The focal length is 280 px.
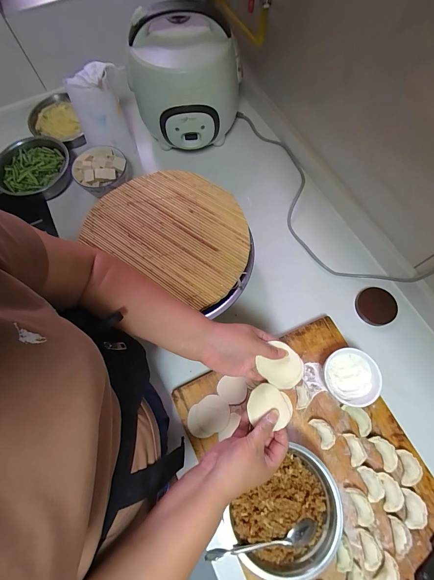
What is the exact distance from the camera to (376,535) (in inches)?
17.80

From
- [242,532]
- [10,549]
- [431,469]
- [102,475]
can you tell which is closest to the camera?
[10,549]

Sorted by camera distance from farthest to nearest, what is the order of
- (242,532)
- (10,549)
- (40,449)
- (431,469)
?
(431,469) → (242,532) → (40,449) → (10,549)

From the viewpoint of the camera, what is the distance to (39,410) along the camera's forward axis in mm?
211

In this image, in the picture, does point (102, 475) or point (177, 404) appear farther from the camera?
point (177, 404)

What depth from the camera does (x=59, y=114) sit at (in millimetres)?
768

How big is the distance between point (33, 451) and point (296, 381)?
0.30 meters

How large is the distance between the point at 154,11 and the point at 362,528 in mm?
1018

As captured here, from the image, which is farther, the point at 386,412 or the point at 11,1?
the point at 11,1

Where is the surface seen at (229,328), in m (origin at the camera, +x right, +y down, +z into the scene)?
(0.016, 0.051, 0.374)

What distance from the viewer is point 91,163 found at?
0.65m

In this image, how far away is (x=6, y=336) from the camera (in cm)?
20.6

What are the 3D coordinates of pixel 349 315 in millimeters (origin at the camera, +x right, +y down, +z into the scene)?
(286, 56, 598)

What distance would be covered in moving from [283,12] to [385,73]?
0.34 metres

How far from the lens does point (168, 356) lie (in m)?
0.58

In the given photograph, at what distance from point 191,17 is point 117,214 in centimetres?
42.6

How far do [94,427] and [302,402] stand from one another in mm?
387

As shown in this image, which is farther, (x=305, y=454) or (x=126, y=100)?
(x=126, y=100)

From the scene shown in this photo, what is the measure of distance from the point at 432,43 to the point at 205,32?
615 mm

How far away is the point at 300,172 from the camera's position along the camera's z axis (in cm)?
73.1

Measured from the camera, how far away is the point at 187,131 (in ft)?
2.16

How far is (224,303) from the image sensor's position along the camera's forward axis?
0.52 m

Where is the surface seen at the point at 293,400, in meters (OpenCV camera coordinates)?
(0.143, 0.207, 0.518)
